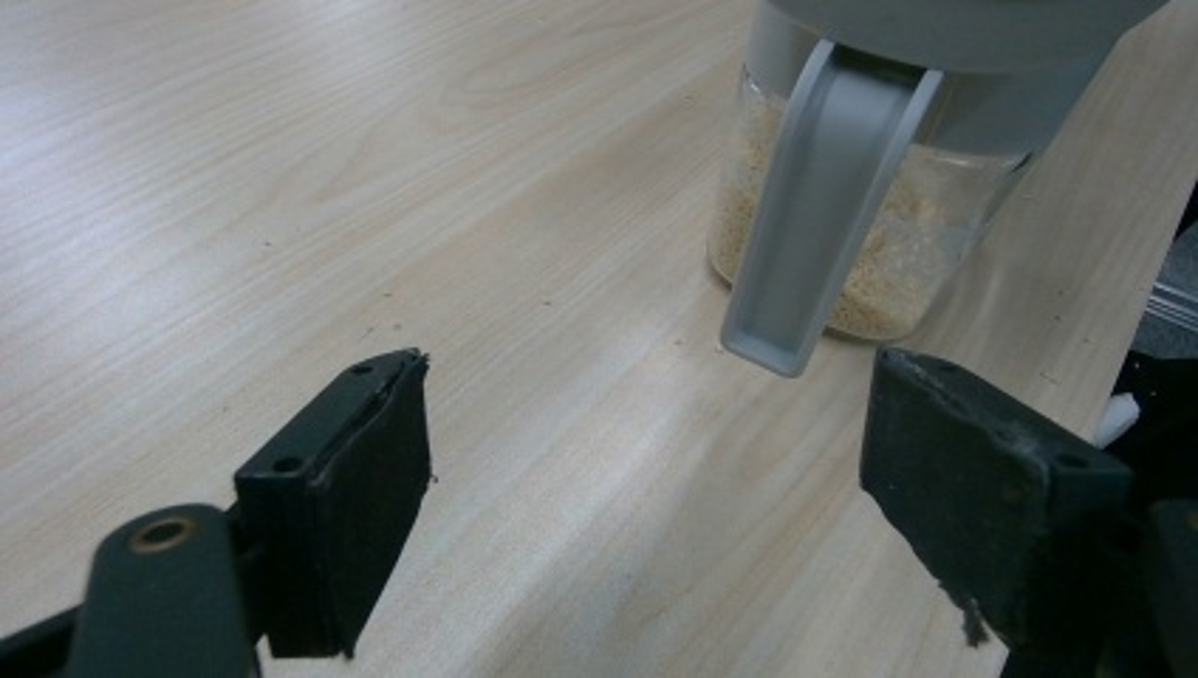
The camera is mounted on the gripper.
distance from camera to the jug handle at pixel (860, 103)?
11.2 centimetres
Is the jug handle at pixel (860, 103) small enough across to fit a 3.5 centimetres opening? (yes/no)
yes
